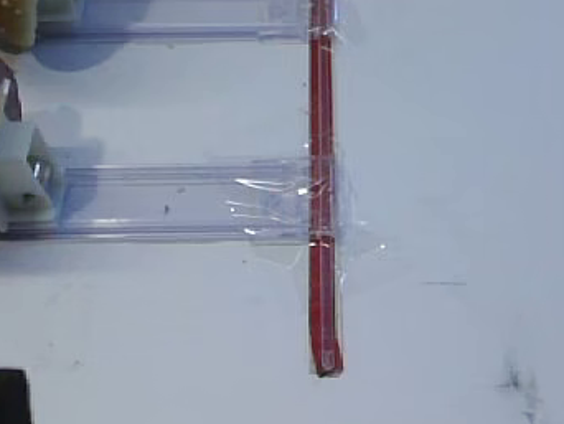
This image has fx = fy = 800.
The red strip at (319,88) has a depth from the camera of 37.3 centimeters.
Of the point at (409,385) and the point at (444,111), the lower depth value goes to the point at (409,385).
Seen from the camera, the point at (521,20) lies at a depth of 39.1 centimeters.
The distance from the camera to the point at (12,319) is 31.5 centimeters.
The range from the camera to the point at (235,310) is 31.2 centimeters.
